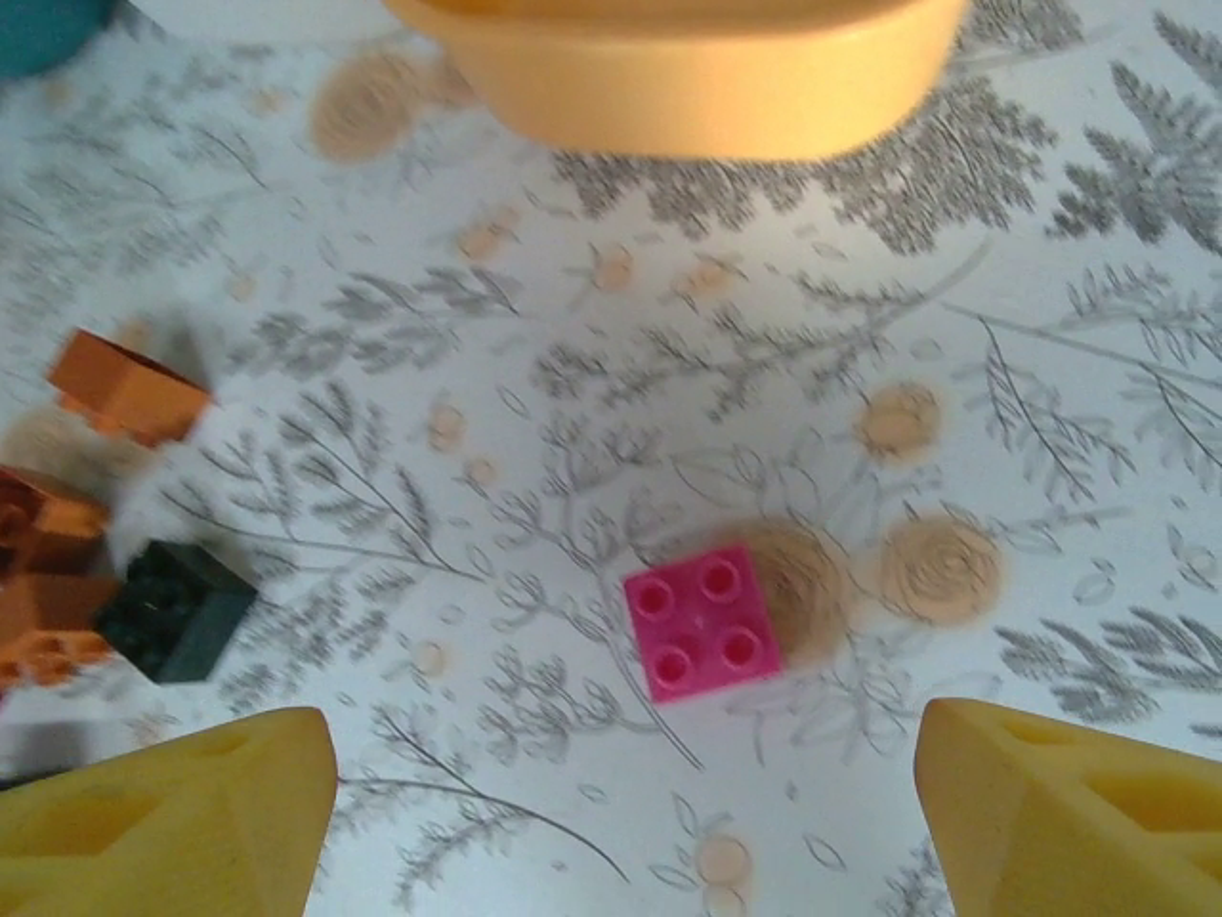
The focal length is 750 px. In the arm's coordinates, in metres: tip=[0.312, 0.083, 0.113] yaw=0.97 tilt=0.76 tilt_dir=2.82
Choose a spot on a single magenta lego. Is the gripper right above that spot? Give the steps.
Single magenta lego: at (701, 621)
Where the gripper would land: (723, 707)
Offset right in the image: about -0.002 m
Offset up in the image: about 0.021 m
Image right, in the arm's axes = (cos(yaw), sin(yaw)) = (cos(0.97), sin(0.97)) = (0.565, 0.825)
Image up, in the arm's axes = (-sin(yaw), cos(yaw)) = (-0.825, 0.565)
Move = offset right * image right + offset up * image up = -0.002 * (0.565, 0.825) + 0.021 * (-0.825, 0.565) = (-0.018, 0.010) m
Goal = tip + move = (0.312, 0.083) + (-0.018, 0.010) = (0.294, 0.093) m
Length of the move = sqrt((-0.018)^2 + 0.010^2) = 0.021 m
Lined up (within 0.02 m)? 0.021 >= 0.02, so no
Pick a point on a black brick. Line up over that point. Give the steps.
Black brick: at (174, 608)
Where the gripper would land: (723, 707)
Offset right in the image: about -0.150 m
Offset up in the image: about 0.028 m
Image right, in the arm's axes = (cos(yaw), sin(yaw)) = (cos(0.97), sin(0.97)) = (0.565, 0.825)
Image up, in the arm's axes = (-sin(yaw), cos(yaw)) = (-0.825, 0.565)
Move = offset right * image right + offset up * image up = -0.150 * (0.565, 0.825) + 0.028 * (-0.825, 0.565) = (-0.108, -0.108) m
Goal = tip + move = (0.312, 0.083) + (-0.108, -0.108) = (0.204, -0.025) m
Length of the move = sqrt((-0.108)^2 + (-0.108)^2) = 0.153 m
Lined up before moving (within 0.02 m)? 0.153 >= 0.02, so no
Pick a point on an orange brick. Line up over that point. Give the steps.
Orange brick: at (130, 386)
Where the gripper would land: (723, 707)
Offset right in the image: about -0.170 m
Offset up in the image: about 0.094 m
Image right, in the arm's axes = (cos(yaw), sin(yaw)) = (cos(0.97), sin(0.97)) = (0.565, 0.825)
Image up, in the arm's axes = (-sin(yaw), cos(yaw)) = (-0.825, 0.565)
Move = offset right * image right + offset up * image up = -0.170 * (0.565, 0.825) + 0.094 * (-0.825, 0.565) = (-0.174, -0.087) m
Goal = tip + move = (0.312, 0.083) + (-0.174, -0.087) = (0.138, -0.004) m
Length of the move = sqrt((-0.174)^2 + (-0.087)^2) = 0.195 m
Lined up before moving (within 0.02 m)? 0.195 >= 0.02, so no
